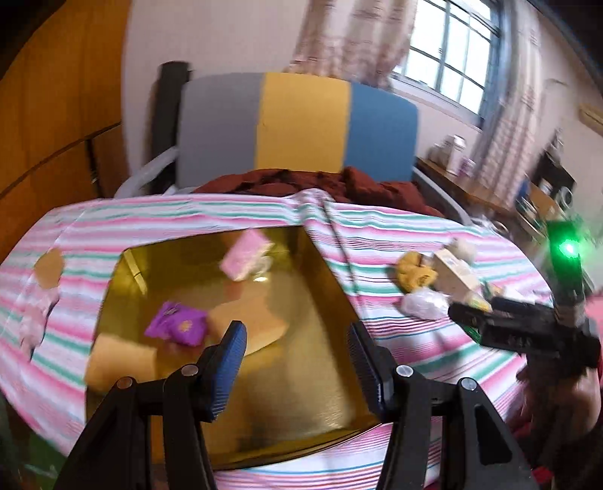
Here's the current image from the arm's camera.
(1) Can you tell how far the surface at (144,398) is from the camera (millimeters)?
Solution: 60 mm or so.
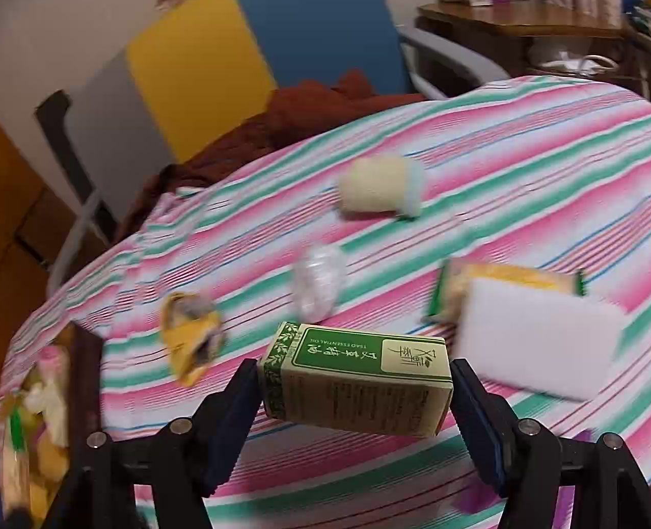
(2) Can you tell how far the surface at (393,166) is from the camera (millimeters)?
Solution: 274 mm or so.
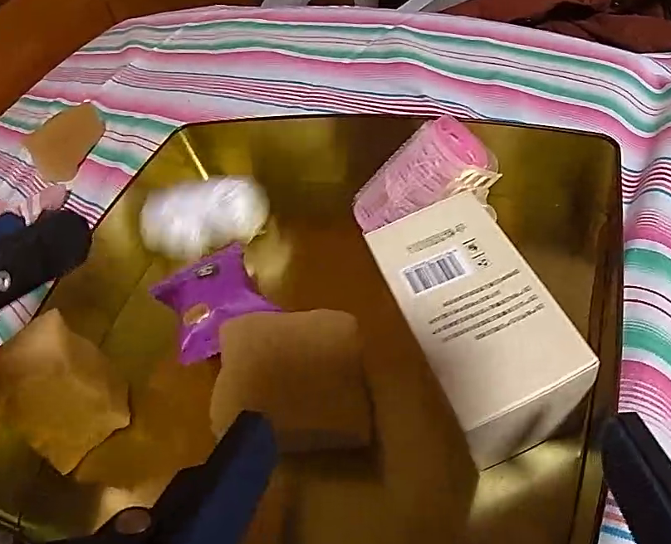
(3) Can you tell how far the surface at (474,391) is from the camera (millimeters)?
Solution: 162 mm or so.
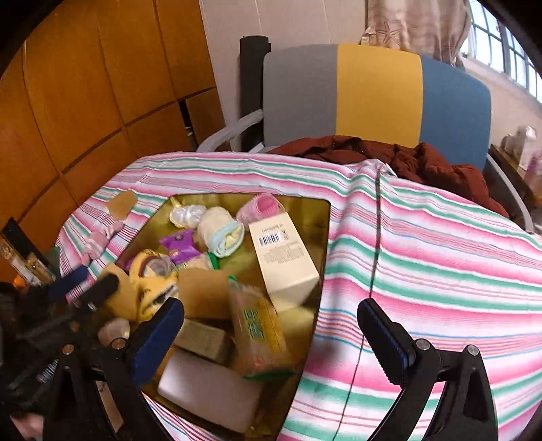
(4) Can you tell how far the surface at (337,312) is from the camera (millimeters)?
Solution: 210 mm or so.
